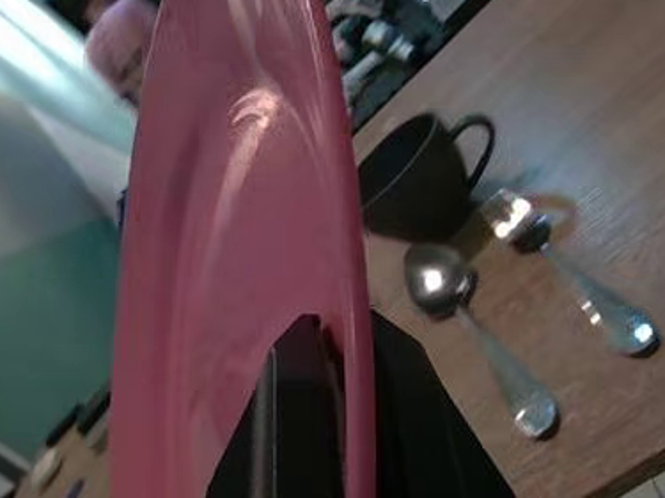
Quick one: depth of the plate at <240, 252> (cm)?

17.2 centimeters.

Quick one: depth of the spot at pixel <357, 497> (cm)?

6.7 centimeters.

Quick one: depth of the spot at pixel <210, 302> (cm)?

18.8 centimeters.

Quick one: depth of the spot at pixel <330, 408> (cm)?

8.2 centimeters.

Quick one: depth of the spot at pixel <456, 241> (cm)?

48.3 centimeters.

Quick one: depth of the spot at pixel <582, 341> (cm)?

32.4 centimeters.

